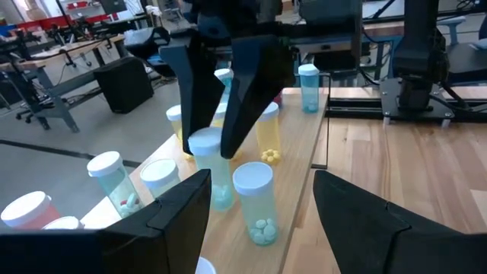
<question>What is the remaining forward travel for the fingers to reach the pale blue-green bottle (m)?</question>
<answer>0.066 m.</answer>
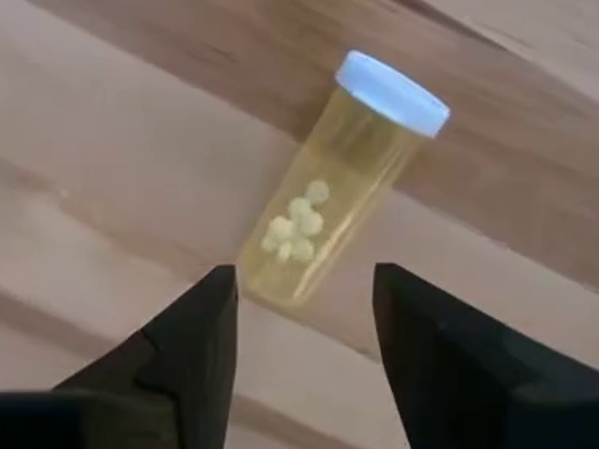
<question>What is the remaining forward travel for the fingers to reach the yellow medicine bottle (m)?</question>
<answer>0.038 m.</answer>
